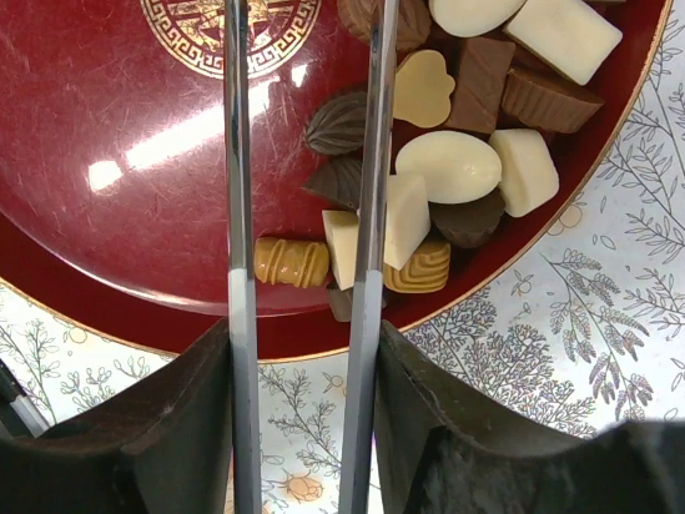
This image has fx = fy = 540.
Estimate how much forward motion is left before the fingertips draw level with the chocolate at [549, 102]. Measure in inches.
About 3 in.
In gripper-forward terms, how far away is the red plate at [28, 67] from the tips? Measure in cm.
About 12 cm along the axis.
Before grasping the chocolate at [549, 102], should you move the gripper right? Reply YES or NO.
YES.
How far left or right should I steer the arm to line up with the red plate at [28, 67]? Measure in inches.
Estimate: 4 in to the left.
